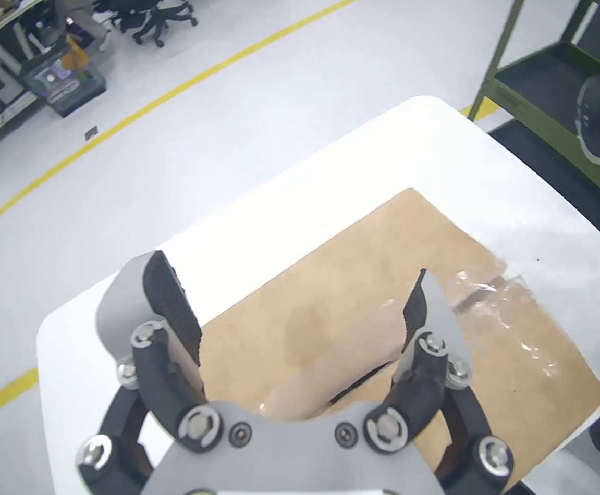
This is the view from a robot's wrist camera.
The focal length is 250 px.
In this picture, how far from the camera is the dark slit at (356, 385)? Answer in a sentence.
I'd say 0.2m.
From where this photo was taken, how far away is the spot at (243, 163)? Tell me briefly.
About 1.4m from the camera.
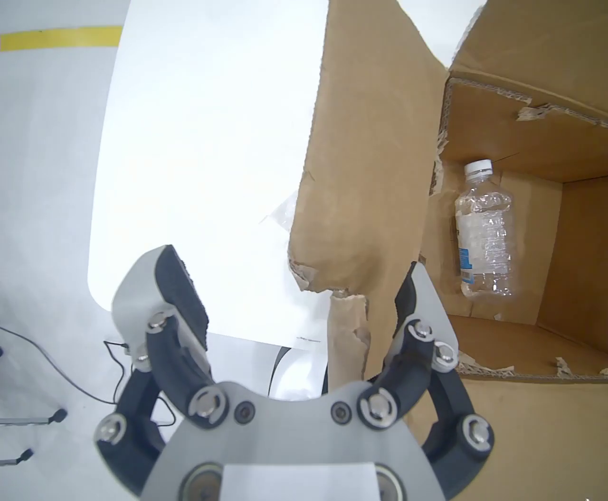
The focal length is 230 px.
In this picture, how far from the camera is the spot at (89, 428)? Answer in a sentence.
I'd say 1.0m.
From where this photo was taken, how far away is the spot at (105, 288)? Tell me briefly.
About 0.3m from the camera.
